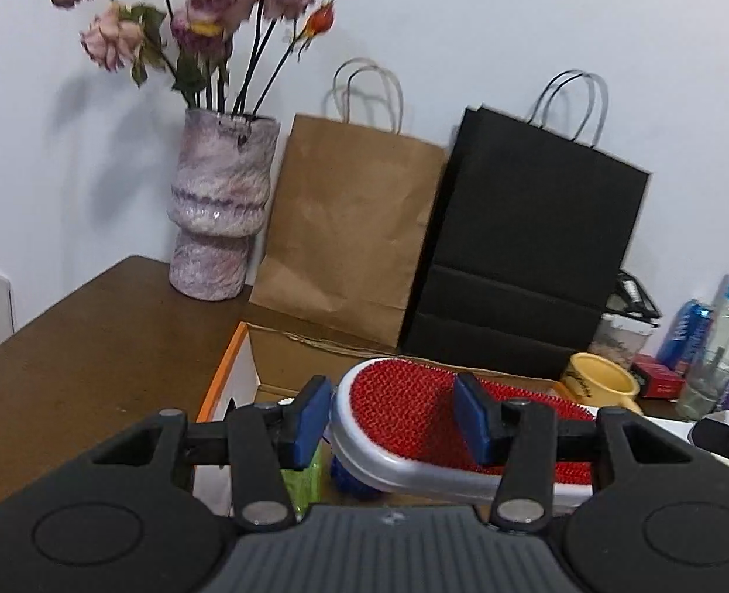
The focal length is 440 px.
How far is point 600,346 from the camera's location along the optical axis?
0.563 m

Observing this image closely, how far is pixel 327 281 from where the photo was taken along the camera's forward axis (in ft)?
1.867

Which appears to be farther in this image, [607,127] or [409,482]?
[607,127]

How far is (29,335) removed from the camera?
361mm

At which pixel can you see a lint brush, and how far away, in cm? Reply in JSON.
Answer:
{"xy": [403, 408], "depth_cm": 15.0}

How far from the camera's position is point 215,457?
95 mm

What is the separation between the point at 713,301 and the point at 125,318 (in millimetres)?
958

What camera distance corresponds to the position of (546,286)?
522mm

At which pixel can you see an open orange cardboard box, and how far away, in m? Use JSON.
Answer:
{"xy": [280, 362], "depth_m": 0.404}

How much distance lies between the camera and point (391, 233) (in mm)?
547

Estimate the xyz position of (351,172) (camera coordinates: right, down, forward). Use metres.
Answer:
(-0.018, -0.156, 0.538)

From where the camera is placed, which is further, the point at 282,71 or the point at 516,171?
the point at 282,71

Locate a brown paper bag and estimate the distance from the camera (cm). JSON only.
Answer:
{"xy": [339, 239], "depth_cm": 55.7}

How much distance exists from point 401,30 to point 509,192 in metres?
0.273

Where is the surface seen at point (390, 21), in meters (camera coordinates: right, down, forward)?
(0.030, -0.375, 0.512)

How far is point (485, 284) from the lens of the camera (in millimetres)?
526

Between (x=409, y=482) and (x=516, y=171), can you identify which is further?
(x=516, y=171)

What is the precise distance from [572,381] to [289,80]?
1.762 ft

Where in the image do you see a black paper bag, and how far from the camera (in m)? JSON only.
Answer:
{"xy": [520, 250], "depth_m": 0.510}

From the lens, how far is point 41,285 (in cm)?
68.7

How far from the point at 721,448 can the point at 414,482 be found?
0.550ft
